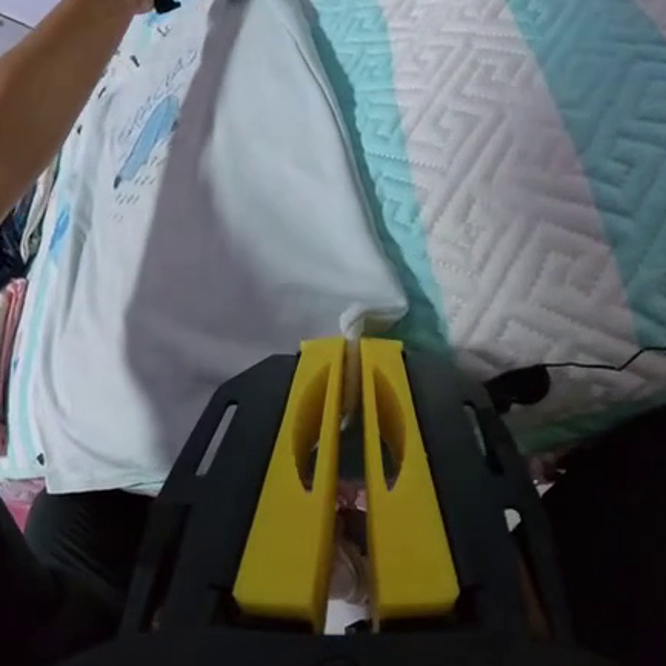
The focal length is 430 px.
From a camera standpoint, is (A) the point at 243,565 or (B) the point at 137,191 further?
(B) the point at 137,191

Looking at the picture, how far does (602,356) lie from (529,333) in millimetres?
31

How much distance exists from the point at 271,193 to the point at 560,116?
7.11 inches

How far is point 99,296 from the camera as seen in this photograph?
0.46 metres

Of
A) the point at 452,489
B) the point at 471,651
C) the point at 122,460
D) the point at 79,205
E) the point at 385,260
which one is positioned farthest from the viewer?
the point at 79,205

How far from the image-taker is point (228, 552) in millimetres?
64

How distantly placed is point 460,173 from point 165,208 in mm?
305

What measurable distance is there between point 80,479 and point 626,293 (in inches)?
22.71

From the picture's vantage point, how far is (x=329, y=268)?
22.7 cm

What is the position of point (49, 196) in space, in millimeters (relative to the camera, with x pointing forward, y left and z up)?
(864, 661, 322)

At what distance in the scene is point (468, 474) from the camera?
0.08 metres

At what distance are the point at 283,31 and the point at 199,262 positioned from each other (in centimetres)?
21.5

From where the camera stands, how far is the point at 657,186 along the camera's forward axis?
0.13 metres

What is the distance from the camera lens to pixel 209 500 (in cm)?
7.3

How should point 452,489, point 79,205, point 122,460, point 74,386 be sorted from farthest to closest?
point 79,205 > point 74,386 > point 122,460 > point 452,489

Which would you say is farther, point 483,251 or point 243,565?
point 483,251

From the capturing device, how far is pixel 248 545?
6.5 centimetres

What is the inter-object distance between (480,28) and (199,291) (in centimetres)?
25.3

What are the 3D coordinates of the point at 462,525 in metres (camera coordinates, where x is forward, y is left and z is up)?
(0.068, -0.022, -0.033)

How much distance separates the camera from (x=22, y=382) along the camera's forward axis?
2.147ft

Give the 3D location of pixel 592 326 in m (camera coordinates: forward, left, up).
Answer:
(0.149, -0.100, 0.003)

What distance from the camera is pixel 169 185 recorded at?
39.8cm

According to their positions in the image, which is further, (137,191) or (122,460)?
(137,191)
